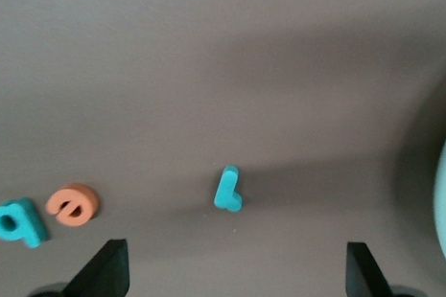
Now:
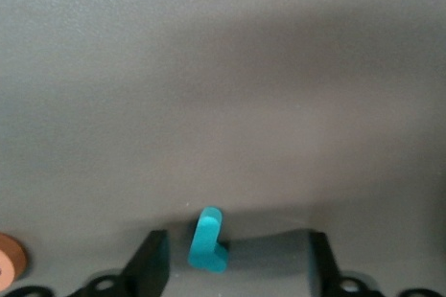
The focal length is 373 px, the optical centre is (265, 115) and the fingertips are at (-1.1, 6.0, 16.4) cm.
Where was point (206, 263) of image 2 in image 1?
[227, 204]
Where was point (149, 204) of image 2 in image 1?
[187, 163]
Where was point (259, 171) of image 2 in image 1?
[264, 140]
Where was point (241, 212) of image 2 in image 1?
[251, 168]
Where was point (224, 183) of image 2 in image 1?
[240, 148]
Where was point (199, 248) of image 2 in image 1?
[222, 194]
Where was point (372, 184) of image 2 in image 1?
[341, 150]
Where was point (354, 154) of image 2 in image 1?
[329, 129]
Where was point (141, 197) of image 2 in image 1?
[182, 158]
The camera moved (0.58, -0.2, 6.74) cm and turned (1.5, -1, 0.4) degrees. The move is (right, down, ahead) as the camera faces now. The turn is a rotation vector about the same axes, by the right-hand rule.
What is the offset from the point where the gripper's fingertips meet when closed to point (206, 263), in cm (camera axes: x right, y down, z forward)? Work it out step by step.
Match in image 1: (227, 204)
Lens distortion: small
Without the rotation = (227, 204) rotated by (-1.5, 1, -0.4) degrees = (234, 214)
Parallax in y = 214 - 263 = -49 px
Pixels from centre = 214 - 115 = 99 px
Depth = (focal length × move down - pixels from centre × move ahead) / parallax = (373 × (-0.2) - 99 × 6.74) / (-49) = (-74.6 - 667.26) / (-49) = -741.86 / (-49) = 15.1 cm
Right of the camera = (x - centre x) × depth / focal length = (206 - 265) × 15.1 / 373 = -2.4 cm
Down from the camera = (y - centre y) × depth / focal length = (263 - 115) × 15.1 / 373 = 6.0 cm
Offset = (right, down, depth) - fingertips = (-2.4, 6.0, 15.1) - (-1.1, 6.0, 16.4) = (-1.3, 0.0, -1.3) cm
Is that point where the fingertips would close? yes
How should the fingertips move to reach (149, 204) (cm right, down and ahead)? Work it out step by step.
Match in image 1: (187, 163)
Lens distortion: small
Without the rotation = (187, 163) rotated by (-1.5, 1, -0.4) degrees = (194, 173)
Parallax in x = 194 - 149 = 45 px
Pixels from centre = 194 - 265 = -71 px
Depth = (focal length × move right - pixels from centre × move ahead) / parallax = (373 × 0.58 - (-71) × 6.74) / 45 = (216.34 - (-478.54)) / 45 = 694.88 / 45 = 15.4 cm
Right of the camera = (x - centre x) × depth / focal length = (149 - 265) × 15.4 / 373 = -4.8 cm
Down from the camera = (y - centre y) × depth / focal length = (204 - 115) × 15.4 / 373 = 3.7 cm
Offset = (right, down, depth) - fingertips = (-4.8, 3.7, 15.4) - (-1.1, 6.0, 16.4) = (-3.7, -2.3, -1.0) cm
Is that point where the fingertips would close? no
